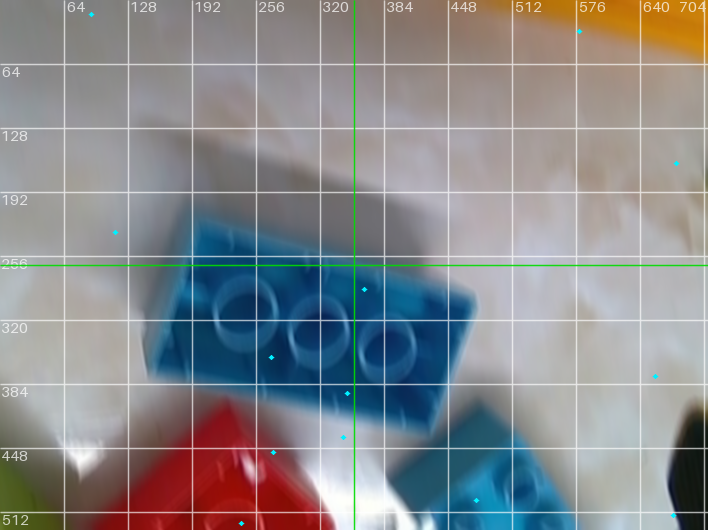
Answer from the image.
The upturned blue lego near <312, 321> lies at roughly 156mm from the camera.
